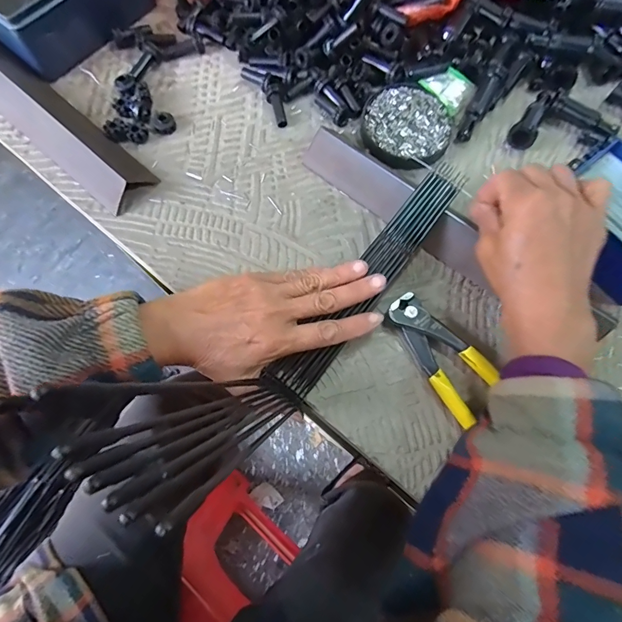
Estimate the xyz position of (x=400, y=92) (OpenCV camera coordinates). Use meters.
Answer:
(0.085, -0.207, 0.375)

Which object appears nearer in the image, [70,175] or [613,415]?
[613,415]

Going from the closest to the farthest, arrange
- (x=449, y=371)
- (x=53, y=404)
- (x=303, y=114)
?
1. (x=53, y=404)
2. (x=449, y=371)
3. (x=303, y=114)

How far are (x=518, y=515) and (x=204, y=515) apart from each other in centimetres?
65.3

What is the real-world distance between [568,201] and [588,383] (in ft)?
0.370

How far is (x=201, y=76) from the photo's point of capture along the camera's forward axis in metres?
0.392

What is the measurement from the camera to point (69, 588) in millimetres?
401

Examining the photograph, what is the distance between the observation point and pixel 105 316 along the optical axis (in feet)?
0.853

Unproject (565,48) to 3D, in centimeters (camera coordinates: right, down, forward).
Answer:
(24.3, -25.1, 37.7)

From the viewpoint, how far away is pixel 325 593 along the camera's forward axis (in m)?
0.444

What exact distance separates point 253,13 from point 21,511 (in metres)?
1.006

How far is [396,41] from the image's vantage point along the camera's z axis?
367mm

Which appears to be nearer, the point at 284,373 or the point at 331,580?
the point at 284,373

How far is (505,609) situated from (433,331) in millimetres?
171

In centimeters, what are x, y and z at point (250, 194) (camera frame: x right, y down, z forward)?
(-5.4, -10.4, 35.1)

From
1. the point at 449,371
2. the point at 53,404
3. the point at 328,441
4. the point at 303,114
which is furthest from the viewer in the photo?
the point at 328,441

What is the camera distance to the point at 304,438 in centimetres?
104.2

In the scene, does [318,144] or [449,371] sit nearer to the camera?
[449,371]

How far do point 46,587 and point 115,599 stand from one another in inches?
2.72

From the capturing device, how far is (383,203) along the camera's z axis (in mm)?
349

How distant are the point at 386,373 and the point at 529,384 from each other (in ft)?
0.322

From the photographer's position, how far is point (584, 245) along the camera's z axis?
25.1 centimetres

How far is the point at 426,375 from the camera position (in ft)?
0.992
